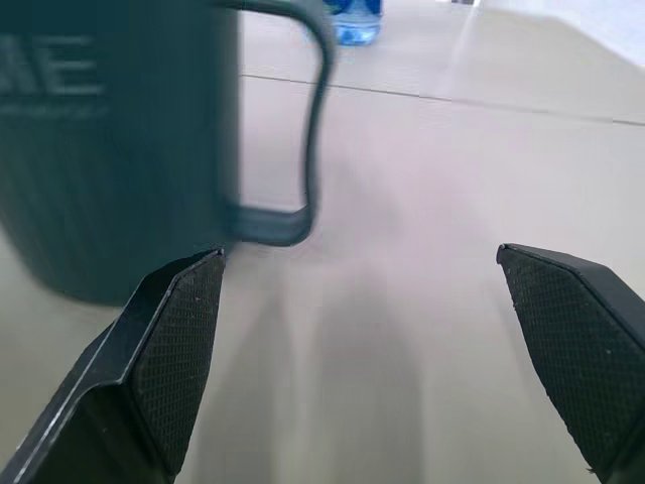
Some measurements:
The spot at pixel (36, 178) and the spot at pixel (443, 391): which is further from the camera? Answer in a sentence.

Looking at the spot at pixel (36, 178) and the spot at pixel (443, 391), the one further back is the spot at pixel (443, 391).

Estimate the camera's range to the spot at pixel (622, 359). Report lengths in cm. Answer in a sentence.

Along the camera's viewing axis, the spot at pixel (622, 359) is 6.1 centimetres out.

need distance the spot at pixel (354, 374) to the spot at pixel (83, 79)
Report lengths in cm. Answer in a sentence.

The Euclidean distance from the spot at pixel (354, 374) to the spot at pixel (83, 79) measures 9.9 centimetres.

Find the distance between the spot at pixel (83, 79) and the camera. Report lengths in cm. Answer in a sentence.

From the look of it, the spot at pixel (83, 79) is 7.8 centimetres from the camera.

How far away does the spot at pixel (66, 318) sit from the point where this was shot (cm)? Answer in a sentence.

The image puts the spot at pixel (66, 318) at a depth of 11.9 centimetres.

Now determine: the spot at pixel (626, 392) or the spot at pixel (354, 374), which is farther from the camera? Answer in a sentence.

From the camera's viewpoint, the farther of the spot at pixel (626, 392) and the spot at pixel (354, 374) is the spot at pixel (354, 374).

